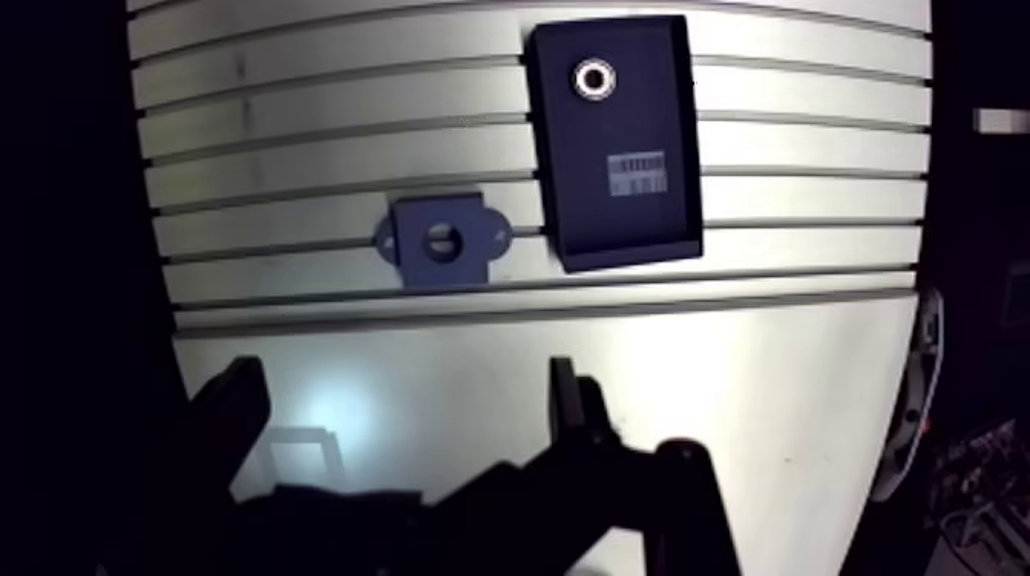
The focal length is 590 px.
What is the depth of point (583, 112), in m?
0.472
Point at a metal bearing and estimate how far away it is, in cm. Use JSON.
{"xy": [595, 72], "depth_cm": 45.5}
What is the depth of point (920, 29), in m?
0.439
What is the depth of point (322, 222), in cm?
50.8
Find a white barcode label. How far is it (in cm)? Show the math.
Position in the image: (638, 176)
Opposite edges: (635, 154), (639, 194)
Apparent span = sqrt((639 - 635)^2 + (194 - 154)^2) = 40 px
True span ≈ 3.5 cm
Depth = focal length * true span / apparent span = 590 * 3.5 / 40 = 51.6 cm
